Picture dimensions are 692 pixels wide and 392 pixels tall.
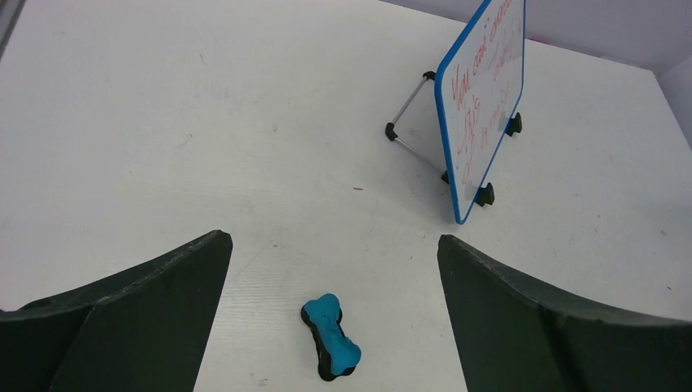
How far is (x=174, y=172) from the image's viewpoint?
37.9cm

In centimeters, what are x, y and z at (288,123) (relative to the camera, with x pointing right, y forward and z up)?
(-7.0, 44.5, 9.7)

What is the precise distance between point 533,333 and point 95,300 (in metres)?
0.10

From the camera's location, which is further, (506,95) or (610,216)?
(610,216)

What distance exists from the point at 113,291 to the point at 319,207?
12.95 inches

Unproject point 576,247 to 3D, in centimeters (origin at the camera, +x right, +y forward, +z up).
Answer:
(33.3, 50.2, -6.8)

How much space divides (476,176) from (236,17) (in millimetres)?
393

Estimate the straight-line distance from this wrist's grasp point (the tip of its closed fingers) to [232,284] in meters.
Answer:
0.24

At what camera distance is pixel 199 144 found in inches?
15.72

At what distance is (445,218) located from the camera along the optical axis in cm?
45.6

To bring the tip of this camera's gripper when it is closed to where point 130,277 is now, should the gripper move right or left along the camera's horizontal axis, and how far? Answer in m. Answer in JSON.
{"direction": "left", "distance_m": 0.053}

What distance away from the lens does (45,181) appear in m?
0.34

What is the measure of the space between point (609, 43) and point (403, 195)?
0.62 m

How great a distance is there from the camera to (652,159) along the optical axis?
63.9 centimetres

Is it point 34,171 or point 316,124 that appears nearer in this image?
point 34,171

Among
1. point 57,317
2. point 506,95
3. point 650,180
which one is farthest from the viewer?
point 650,180

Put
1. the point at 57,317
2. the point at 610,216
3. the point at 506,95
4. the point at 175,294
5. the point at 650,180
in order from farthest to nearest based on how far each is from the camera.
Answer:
1. the point at 650,180
2. the point at 610,216
3. the point at 506,95
4. the point at 175,294
5. the point at 57,317

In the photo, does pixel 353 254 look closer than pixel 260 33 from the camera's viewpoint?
Yes

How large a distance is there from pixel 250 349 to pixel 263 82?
32.2cm

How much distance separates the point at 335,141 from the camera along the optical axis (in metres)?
0.45

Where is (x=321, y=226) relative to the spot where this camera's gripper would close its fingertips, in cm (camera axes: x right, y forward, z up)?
(-2.0, 25.4, -1.3)

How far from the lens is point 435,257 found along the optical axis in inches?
16.90

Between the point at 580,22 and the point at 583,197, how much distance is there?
36.0 cm

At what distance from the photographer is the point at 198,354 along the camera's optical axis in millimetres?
122

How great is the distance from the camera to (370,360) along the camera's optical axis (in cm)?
36.1

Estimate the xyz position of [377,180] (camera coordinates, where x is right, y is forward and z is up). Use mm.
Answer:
(42, 449, 25)

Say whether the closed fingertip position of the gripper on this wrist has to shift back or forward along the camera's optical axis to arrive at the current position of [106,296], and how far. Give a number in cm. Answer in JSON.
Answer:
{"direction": "back", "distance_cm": 6.8}
